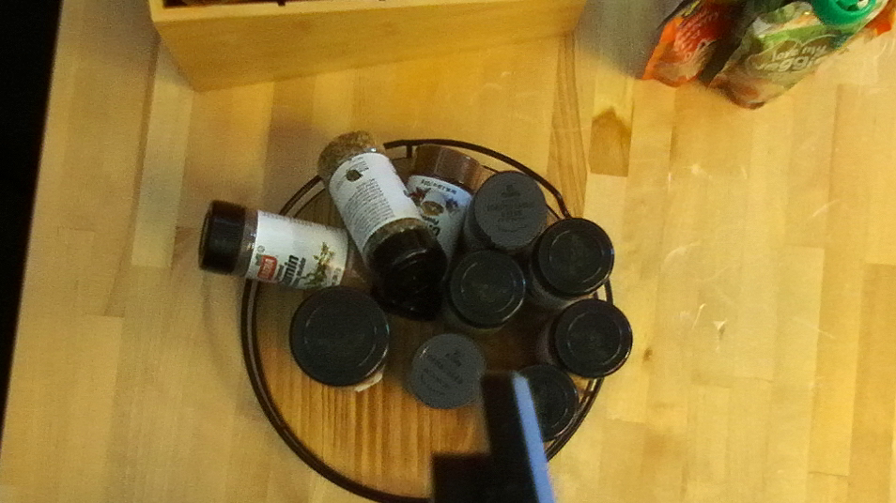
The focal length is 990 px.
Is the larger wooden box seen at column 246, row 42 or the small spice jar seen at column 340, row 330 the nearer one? the small spice jar
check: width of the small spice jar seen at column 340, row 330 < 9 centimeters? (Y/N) Y
